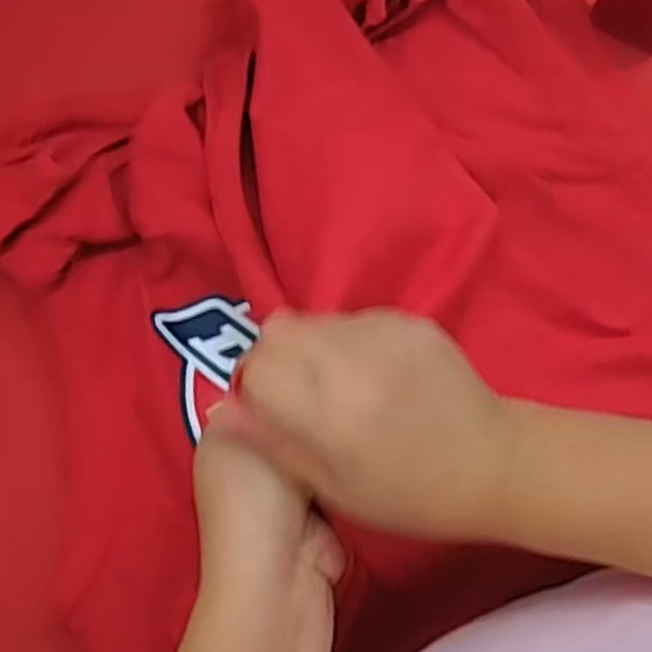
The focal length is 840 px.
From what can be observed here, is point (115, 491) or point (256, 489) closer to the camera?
point (256, 489)

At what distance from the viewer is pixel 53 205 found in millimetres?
524

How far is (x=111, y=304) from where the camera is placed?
537mm

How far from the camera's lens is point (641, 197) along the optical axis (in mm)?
529

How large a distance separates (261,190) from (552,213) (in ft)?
0.609

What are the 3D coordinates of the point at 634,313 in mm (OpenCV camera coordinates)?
(192, -8, 513)

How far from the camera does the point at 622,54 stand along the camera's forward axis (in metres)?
0.566

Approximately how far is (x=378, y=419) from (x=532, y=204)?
245mm

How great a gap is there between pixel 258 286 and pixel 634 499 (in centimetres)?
23.4

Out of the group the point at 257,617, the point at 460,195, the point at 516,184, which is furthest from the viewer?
the point at 516,184

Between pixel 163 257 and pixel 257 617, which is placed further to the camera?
pixel 163 257

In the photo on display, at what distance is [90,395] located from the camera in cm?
53.8

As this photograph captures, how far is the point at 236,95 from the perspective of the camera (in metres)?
0.534

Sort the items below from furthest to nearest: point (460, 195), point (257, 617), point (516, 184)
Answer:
1. point (516, 184)
2. point (460, 195)
3. point (257, 617)

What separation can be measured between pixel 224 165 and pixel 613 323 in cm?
26.1

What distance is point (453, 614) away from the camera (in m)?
0.472

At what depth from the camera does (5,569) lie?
54.6 cm

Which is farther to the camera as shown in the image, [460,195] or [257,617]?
[460,195]

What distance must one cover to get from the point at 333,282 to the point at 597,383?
0.189 m

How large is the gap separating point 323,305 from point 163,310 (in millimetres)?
139

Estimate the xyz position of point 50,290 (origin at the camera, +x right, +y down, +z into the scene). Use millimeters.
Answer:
(-174, -23, 541)

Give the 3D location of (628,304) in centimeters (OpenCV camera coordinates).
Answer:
(18.9, -1.4, 51.4)

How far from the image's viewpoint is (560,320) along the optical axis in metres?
0.515
